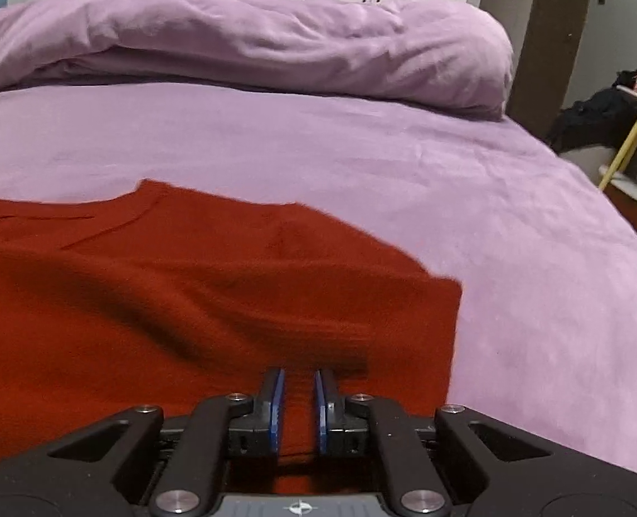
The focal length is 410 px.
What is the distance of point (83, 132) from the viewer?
1.237 ft

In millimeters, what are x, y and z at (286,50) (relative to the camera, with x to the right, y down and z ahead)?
(-46, -326, 592)

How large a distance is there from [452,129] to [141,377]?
1.689 feet

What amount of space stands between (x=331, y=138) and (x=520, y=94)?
337.5 centimetres

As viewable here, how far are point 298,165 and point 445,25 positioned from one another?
1.608ft

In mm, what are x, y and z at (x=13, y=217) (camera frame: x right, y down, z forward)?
(-200, -30, 219)

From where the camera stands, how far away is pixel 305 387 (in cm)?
14.8

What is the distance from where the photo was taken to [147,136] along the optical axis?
37.5 cm

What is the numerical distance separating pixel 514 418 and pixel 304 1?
0.746 metres

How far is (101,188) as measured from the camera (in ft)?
0.894

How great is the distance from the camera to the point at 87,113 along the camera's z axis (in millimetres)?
438

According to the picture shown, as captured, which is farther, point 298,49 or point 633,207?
point 633,207

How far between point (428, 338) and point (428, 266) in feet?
0.265

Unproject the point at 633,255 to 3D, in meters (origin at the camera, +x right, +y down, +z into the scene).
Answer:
(0.297, -0.007, 0.309)

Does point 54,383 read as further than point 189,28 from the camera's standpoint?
No

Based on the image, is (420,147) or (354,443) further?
(420,147)

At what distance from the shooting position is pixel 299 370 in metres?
0.150

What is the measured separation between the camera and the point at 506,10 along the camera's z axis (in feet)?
9.448

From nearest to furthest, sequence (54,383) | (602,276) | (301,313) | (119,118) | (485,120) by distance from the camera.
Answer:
(54,383) < (301,313) < (602,276) < (119,118) < (485,120)

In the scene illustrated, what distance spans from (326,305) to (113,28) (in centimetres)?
65.2

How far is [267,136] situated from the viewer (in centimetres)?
40.5

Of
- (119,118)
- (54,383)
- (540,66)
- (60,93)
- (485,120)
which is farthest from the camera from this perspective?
(540,66)

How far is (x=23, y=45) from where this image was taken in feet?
1.771
